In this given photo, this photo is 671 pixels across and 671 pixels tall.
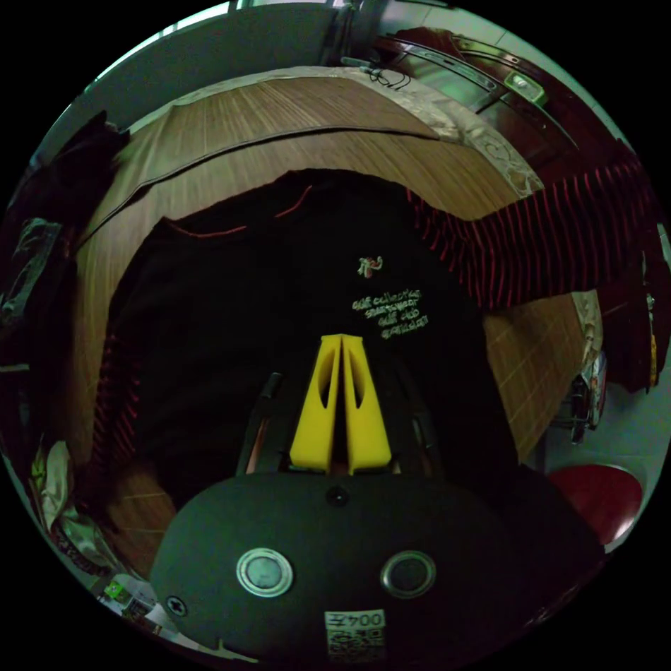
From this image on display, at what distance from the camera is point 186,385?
0.702 ft

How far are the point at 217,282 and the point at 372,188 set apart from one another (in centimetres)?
30.0

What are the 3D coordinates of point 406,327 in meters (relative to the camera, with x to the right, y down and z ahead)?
(0.098, -0.012, 0.265)

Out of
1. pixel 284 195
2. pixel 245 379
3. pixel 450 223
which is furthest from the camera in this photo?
pixel 450 223

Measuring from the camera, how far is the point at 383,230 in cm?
29.0

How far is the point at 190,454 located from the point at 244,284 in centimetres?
24.7

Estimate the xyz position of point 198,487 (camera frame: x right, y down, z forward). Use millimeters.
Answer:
(-198, 214, 191)

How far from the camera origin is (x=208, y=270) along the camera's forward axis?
240 mm

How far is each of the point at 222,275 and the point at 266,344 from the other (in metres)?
0.118

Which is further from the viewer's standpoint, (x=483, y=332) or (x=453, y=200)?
(x=453, y=200)

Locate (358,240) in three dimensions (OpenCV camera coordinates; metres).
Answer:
(0.035, -0.144, 0.281)

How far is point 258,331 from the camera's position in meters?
0.237

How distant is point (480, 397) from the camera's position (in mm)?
265

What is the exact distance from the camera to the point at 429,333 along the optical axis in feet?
0.884

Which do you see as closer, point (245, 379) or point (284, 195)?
point (245, 379)

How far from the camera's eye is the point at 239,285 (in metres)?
0.244

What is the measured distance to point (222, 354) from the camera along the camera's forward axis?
22.7cm

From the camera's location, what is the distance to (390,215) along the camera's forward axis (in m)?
0.297

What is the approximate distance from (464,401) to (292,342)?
0.886ft

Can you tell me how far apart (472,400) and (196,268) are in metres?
0.465

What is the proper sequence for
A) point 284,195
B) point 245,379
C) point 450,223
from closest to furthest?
1. point 245,379
2. point 284,195
3. point 450,223

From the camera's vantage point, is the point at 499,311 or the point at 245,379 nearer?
the point at 245,379

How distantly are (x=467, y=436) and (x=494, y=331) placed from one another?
192 mm
